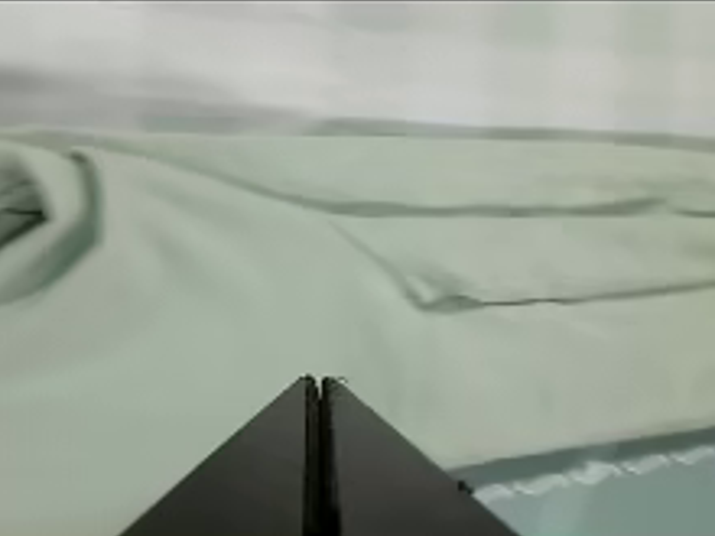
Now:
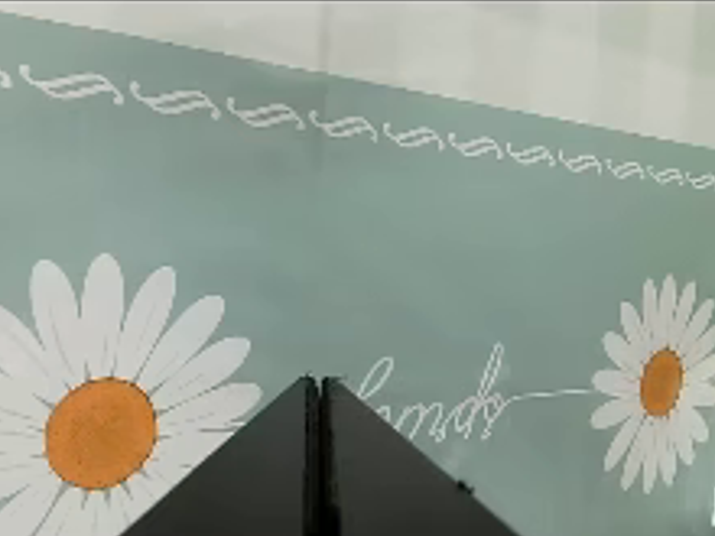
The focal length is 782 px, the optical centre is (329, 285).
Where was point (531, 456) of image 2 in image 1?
out of view
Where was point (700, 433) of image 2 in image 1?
out of view
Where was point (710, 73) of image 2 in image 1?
out of view
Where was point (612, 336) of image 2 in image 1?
out of view
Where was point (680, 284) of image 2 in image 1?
out of view
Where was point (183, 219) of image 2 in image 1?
out of view
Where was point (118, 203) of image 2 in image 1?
out of view
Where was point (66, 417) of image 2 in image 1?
out of view
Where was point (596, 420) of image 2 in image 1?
out of view
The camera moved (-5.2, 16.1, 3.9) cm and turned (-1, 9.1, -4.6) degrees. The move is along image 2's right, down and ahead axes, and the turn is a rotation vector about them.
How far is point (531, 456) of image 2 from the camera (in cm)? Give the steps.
Same point in image 1: out of view, so can't triangulate
Estimated depth: about 37.5 cm
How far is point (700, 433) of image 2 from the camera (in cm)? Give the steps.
Same point in image 1: out of view, so can't triangulate
Estimated depth: about 45.1 cm
